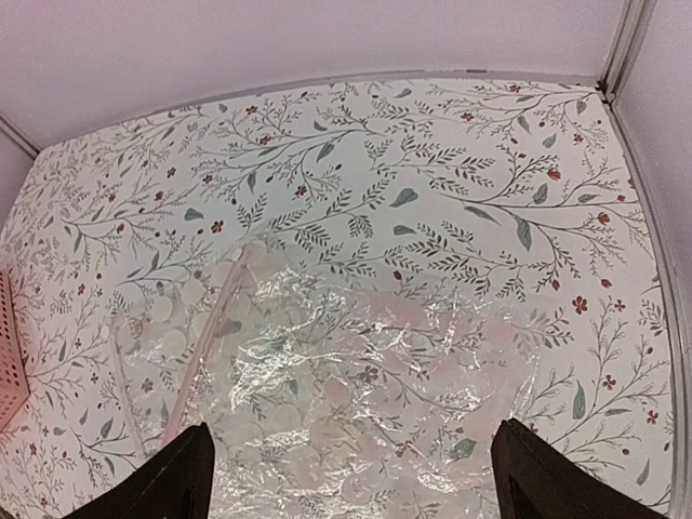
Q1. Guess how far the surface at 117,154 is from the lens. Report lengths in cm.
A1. It's about 53.2 cm away.

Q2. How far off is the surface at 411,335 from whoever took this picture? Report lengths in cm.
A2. Somewhere near 32.2 cm.

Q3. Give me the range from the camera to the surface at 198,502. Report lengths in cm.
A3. Roughly 8.0 cm from the viewpoint.

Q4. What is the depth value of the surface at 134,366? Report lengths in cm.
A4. Estimated at 36.0 cm.

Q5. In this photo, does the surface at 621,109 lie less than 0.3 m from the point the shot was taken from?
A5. no

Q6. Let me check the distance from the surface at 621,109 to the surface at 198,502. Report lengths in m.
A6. I get 0.621 m.

